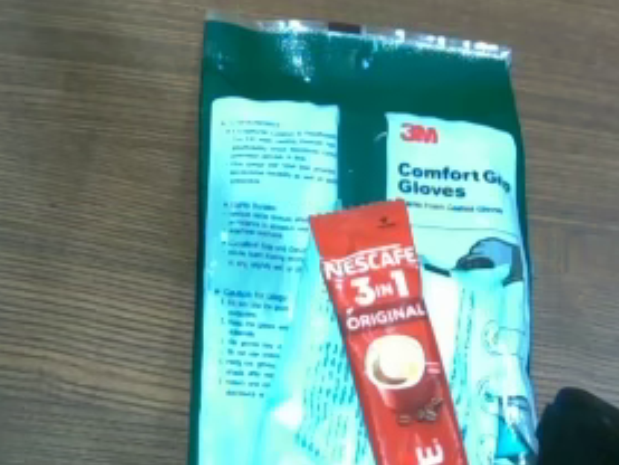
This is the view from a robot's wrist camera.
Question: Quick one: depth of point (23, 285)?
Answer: 25.8 cm

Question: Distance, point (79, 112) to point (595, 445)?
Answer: 23.9 cm

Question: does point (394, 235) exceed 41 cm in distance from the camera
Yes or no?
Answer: no

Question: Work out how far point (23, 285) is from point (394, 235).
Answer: 13.4 cm

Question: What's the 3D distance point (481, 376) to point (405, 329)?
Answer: 5.7 cm

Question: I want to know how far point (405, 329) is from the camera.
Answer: 23.8 cm

